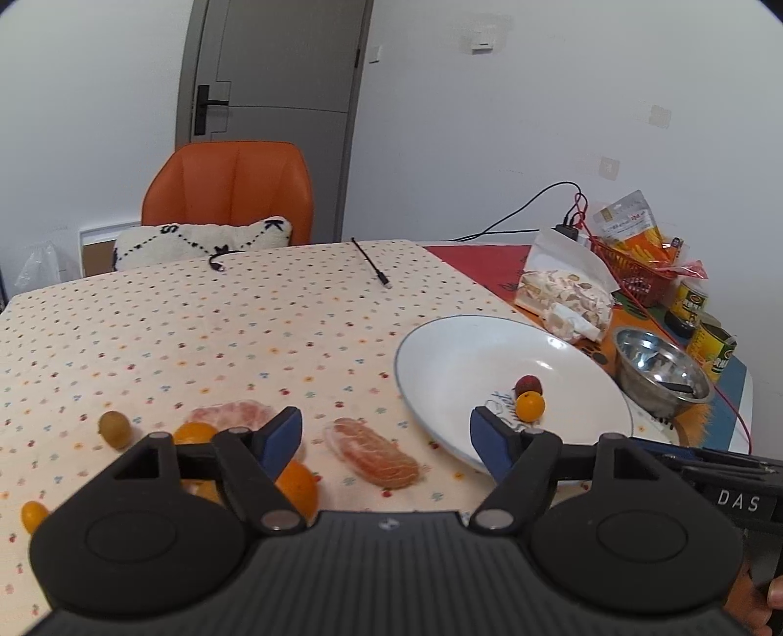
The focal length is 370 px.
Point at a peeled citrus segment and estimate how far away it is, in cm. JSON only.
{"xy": [372, 453], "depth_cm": 22.0}
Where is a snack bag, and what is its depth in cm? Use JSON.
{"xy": [563, 294], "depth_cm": 45.3}
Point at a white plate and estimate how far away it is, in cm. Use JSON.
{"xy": [455, 362], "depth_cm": 33.4}
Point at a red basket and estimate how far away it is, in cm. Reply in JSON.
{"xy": [632, 269], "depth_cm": 63.7}
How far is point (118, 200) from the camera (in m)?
1.237
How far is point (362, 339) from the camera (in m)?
0.370
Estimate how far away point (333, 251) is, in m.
0.589
